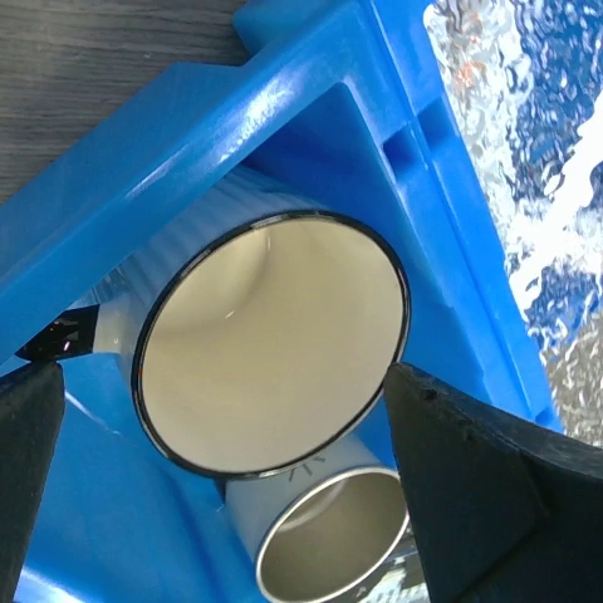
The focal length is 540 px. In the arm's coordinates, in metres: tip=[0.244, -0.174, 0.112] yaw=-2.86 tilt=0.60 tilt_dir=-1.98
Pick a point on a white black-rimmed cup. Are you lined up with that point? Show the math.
White black-rimmed cup: pixel (271, 343)
Spot straight below the gripper: (130, 259)
Gap right in the picture ≈ 0.038 m
Gap up in the picture ≈ -0.019 m
Picture right, in the arm's axes = (cos(yaw), sin(yaw)) = (cos(-2.86), sin(-2.86)) = (-0.961, -0.278)
Picture up, in the arm's axes = (-sin(yaw), cos(yaw)) = (0.278, -0.961)
Move = gap right * picture right + gap up * picture up = 0.038 * (-0.961, -0.278) + (-0.019) * (0.278, -0.961) = (-0.042, 0.008) m
Goal = tip + move = (0.244, -0.174) + (-0.042, 0.008) = (0.202, -0.166) m
Length of the move = sqrt((-0.042)^2 + 0.008^2) = 0.043 m
Lined up (within 0.02 m)? 0.043 >= 0.02, so no
